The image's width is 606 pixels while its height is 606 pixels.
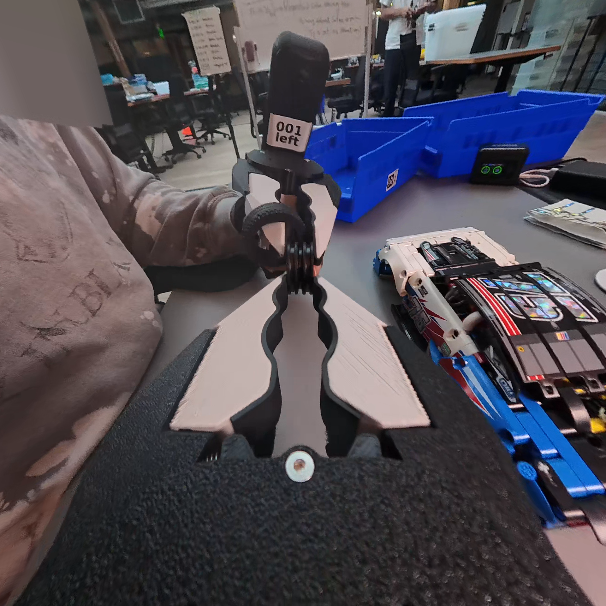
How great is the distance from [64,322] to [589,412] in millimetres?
353

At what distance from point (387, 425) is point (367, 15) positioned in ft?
8.758

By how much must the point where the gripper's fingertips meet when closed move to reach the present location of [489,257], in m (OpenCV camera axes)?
(0.176, -0.028, 0.088)

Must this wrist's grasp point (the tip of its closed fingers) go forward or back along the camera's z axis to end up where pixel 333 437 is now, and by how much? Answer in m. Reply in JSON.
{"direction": "forward", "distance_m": 0.033}

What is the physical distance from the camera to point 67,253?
21.6 cm

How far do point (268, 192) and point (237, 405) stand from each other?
168 millimetres

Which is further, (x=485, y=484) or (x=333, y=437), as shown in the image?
(x=333, y=437)

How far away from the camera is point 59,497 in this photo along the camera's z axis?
0.183 meters

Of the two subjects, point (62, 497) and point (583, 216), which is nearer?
point (62, 497)

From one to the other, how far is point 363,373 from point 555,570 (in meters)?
0.048

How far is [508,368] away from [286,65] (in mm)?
260

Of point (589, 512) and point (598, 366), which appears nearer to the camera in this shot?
point (589, 512)

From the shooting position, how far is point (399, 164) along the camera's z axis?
468 mm

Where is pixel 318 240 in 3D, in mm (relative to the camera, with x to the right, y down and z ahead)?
(10, -40, 165)

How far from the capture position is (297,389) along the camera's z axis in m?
0.220

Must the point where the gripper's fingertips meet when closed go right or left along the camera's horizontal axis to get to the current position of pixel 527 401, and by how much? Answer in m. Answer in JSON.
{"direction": "right", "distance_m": 0.129}

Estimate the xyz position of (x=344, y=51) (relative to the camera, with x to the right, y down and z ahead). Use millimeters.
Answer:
(303, -1854, 1872)

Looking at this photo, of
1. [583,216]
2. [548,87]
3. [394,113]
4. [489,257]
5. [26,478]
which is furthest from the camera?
[548,87]

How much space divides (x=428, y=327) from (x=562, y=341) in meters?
0.081

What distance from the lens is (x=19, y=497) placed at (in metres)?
0.172

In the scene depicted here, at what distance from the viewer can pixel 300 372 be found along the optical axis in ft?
0.761

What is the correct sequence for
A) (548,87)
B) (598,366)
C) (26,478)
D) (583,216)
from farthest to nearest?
(548,87)
(583,216)
(26,478)
(598,366)

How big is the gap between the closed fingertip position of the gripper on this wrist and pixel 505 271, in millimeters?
166

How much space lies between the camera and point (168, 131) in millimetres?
3912

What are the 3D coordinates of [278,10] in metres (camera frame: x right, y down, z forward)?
(-0.163, -1.970, 1.714)

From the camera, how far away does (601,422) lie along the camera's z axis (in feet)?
0.440

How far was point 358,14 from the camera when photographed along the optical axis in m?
1.752
